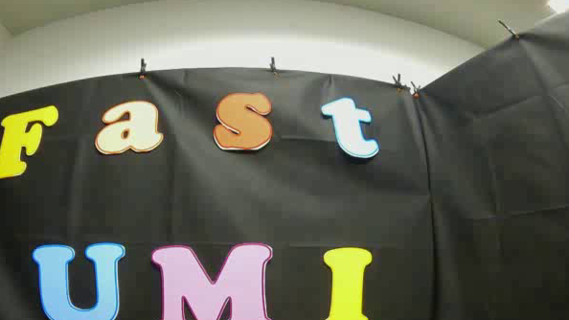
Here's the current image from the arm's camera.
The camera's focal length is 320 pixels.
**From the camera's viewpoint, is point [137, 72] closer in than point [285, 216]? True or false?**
false

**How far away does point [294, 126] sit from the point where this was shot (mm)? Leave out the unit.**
1148

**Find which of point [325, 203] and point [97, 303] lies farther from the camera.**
point [325, 203]

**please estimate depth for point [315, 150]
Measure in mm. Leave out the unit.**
1111

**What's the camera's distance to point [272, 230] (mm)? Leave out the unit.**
931

